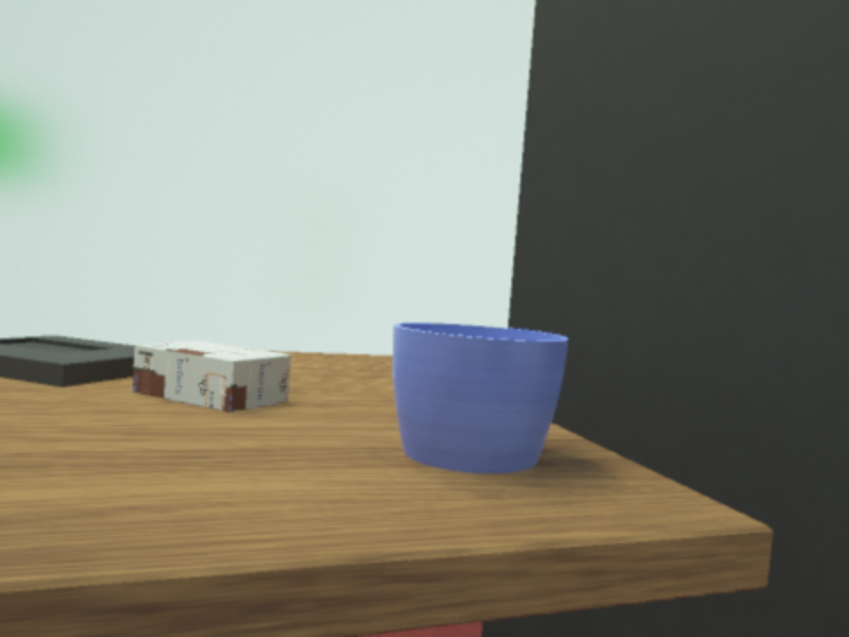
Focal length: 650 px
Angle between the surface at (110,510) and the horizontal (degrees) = 0
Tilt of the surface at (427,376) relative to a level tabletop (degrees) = 84
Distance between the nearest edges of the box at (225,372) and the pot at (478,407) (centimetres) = 12.2
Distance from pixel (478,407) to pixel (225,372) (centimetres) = 20.1
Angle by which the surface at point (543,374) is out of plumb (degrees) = 5
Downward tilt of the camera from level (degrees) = 3
